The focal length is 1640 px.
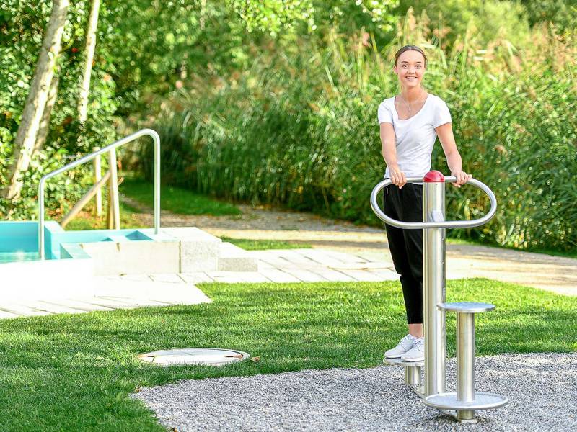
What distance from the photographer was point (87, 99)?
24691 mm

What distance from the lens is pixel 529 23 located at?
5006 centimetres

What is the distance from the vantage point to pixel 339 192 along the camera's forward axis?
25.4 metres

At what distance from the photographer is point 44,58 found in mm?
21136

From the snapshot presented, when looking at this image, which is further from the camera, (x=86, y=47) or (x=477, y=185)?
(x=86, y=47)

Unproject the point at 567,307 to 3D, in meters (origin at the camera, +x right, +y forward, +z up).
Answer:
(2.16, 12.67, -0.71)

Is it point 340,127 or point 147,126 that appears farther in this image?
point 147,126

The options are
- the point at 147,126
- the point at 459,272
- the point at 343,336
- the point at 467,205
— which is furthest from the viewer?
the point at 147,126

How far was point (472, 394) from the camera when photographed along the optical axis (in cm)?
699

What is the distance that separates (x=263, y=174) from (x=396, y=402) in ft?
67.4

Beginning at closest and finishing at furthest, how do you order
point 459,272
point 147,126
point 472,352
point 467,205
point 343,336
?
point 472,352, point 343,336, point 459,272, point 467,205, point 147,126

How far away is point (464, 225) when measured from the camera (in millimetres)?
7100

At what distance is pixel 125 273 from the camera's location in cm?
1561

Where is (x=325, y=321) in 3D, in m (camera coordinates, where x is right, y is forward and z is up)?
(0.26, 11.46, -0.74)

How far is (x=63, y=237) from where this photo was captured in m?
17.3

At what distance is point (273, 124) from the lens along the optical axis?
2775cm

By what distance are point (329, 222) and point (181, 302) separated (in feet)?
40.5

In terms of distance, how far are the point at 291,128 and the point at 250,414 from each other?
19632 mm

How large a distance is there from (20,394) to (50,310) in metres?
4.41

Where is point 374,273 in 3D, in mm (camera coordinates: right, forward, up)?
(839, 15950, -558)

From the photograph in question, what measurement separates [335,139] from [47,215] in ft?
14.3

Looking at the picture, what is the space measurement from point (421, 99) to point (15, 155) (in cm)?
1371

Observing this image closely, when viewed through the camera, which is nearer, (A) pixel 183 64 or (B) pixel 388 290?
(B) pixel 388 290
